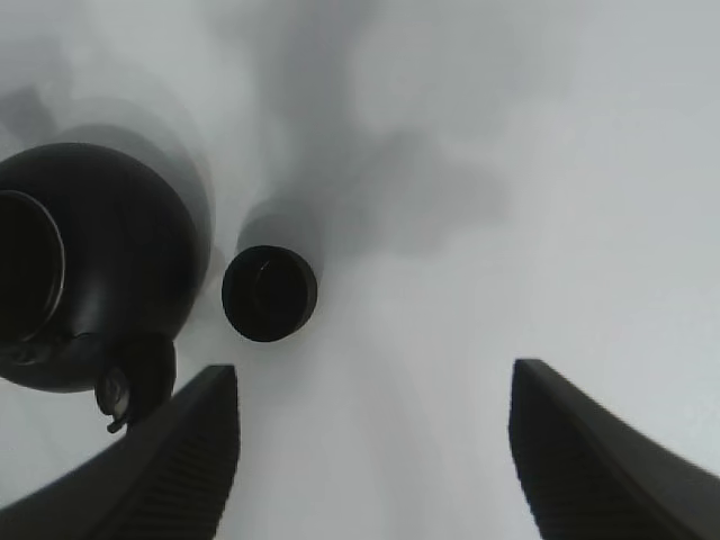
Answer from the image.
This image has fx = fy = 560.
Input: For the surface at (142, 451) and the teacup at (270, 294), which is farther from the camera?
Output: The teacup at (270, 294)
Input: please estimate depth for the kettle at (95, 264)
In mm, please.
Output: 262 mm
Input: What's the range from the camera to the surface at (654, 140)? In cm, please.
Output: 26.4 cm
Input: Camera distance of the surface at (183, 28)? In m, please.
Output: 0.339 m
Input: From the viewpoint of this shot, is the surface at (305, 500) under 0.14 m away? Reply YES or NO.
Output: NO
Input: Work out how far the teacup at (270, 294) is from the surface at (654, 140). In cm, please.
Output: 20.6 cm
